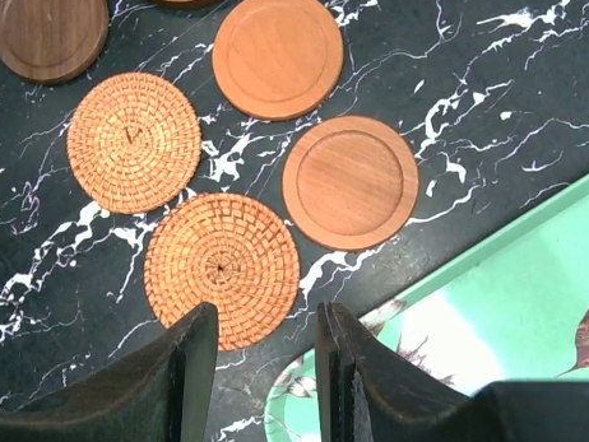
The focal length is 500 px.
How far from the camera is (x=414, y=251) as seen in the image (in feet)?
1.078

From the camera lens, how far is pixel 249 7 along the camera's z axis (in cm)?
35.3

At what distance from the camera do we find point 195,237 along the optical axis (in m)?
0.341

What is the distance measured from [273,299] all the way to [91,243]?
5.41 inches

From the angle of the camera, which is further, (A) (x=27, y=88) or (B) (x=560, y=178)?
(A) (x=27, y=88)

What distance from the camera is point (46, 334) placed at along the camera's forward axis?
0.351 metres

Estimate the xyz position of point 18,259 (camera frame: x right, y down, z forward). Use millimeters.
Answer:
(-200, 28, 359)

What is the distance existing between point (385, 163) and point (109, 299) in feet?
0.695

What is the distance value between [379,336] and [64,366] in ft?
0.726

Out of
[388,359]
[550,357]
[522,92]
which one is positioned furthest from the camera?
[522,92]

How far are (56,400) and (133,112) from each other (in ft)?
1.016

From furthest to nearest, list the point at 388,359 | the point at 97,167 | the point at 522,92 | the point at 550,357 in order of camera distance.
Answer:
the point at 97,167 → the point at 522,92 → the point at 550,357 → the point at 388,359

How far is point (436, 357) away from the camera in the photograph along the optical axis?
1.034 ft

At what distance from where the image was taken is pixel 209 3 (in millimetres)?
361

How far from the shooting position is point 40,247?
14.11 inches

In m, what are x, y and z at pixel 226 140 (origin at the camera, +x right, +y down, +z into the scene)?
(-0.047, -0.055, 0.352)

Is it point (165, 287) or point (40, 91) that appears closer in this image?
point (165, 287)

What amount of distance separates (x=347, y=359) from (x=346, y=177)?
0.806 feet

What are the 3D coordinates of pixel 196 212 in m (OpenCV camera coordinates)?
(-0.066, -0.006, 0.342)

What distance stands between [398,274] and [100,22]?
0.274 meters

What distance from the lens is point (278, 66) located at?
0.346m

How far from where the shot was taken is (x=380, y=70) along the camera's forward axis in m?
0.345
